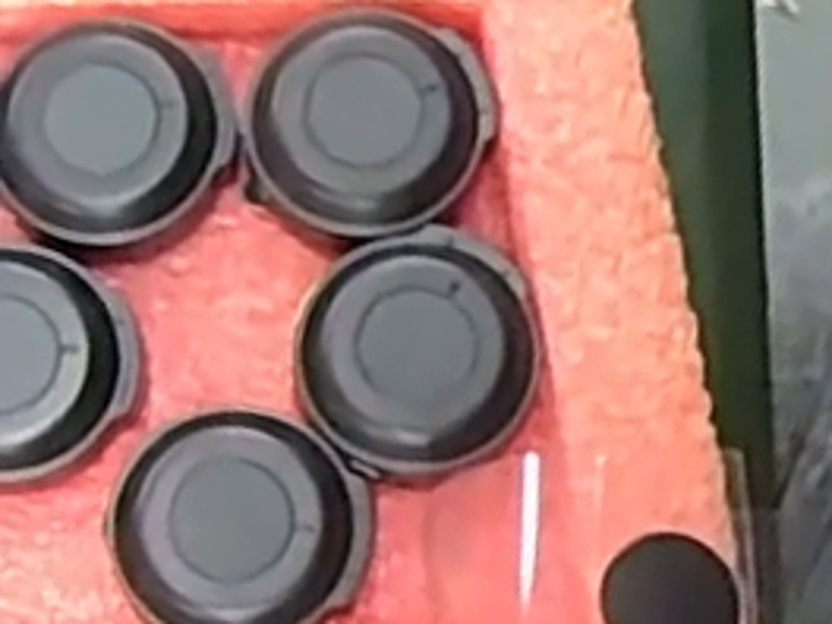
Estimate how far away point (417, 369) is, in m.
0.21
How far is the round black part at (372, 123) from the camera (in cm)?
22.4
